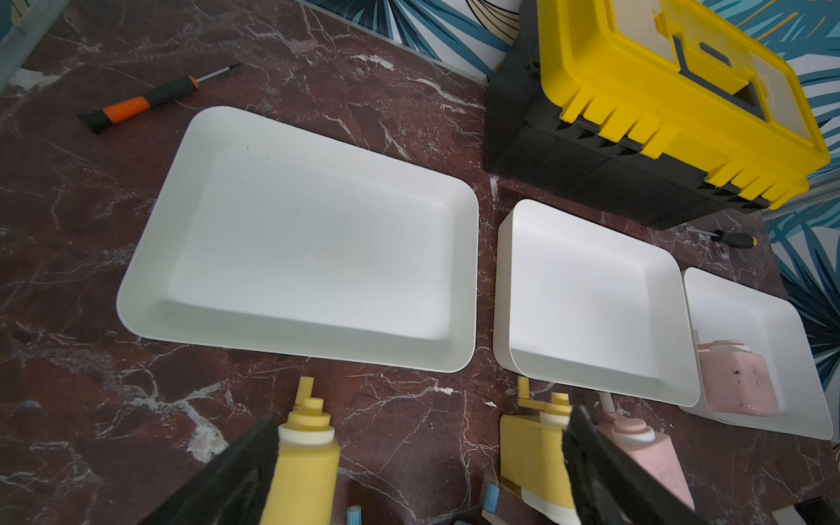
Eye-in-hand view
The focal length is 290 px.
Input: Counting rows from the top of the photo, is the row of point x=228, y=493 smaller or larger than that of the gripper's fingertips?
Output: Larger
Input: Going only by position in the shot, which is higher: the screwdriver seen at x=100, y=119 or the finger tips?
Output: The screwdriver seen at x=100, y=119
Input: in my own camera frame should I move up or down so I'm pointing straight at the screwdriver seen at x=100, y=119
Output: Up
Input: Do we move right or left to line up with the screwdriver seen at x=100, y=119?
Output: Left
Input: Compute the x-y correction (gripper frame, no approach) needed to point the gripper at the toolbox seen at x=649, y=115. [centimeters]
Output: 20.9cm to the right, 7.9cm up
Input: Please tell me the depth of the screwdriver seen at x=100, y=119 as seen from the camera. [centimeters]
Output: About 24.7cm
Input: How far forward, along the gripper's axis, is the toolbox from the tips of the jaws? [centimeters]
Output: About 23.2cm
